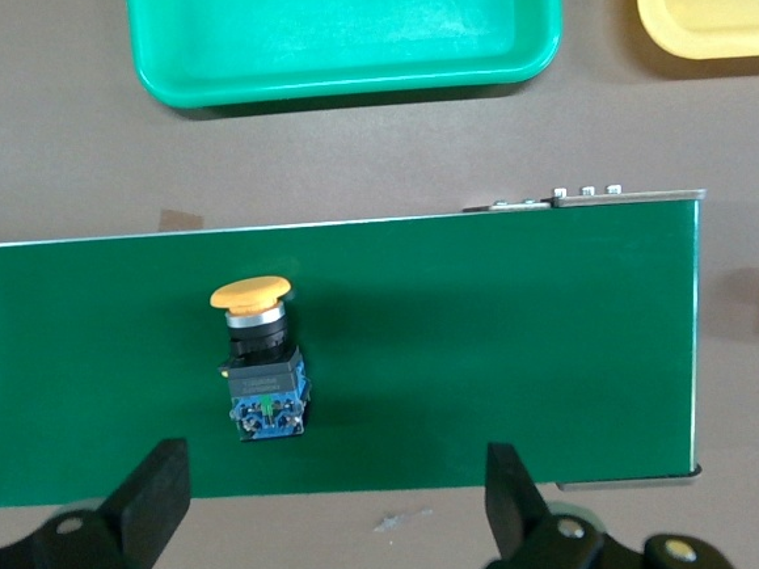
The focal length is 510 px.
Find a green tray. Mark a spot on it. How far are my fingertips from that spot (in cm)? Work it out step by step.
Where the fingertips would meet: at (342, 455), depth ≈ 16.4 cm
Green tray: at (228, 26), depth ≈ 31.9 cm
Ahead = object depth − fingertip depth = 31.9 − 16.4 = 15.5 cm
Right of the fingertips ≈ -8.2 cm
Down from the fingertips ≈ -21.4 cm
Total distance = √(ahead² + right² + down²) = √(15.5² + (-8.2)² + (-21.4)²) = 27.7 cm
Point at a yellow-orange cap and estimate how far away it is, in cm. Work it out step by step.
Location: (254, 295)
Edges: (210, 303), (289, 290)
Size in the image = √((289 − 210)² + (303 − 290)²) = 80 px
True size ≈ 3.9 cm
Distance from the camera = focal length × true size ÷ size in the image = 510 × 3.9 ÷ 80 = 24.9 cm
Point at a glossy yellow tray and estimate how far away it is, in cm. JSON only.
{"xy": [708, 5], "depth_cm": 30.8}
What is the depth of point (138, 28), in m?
0.298
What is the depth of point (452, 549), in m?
0.360
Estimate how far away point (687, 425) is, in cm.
27.6
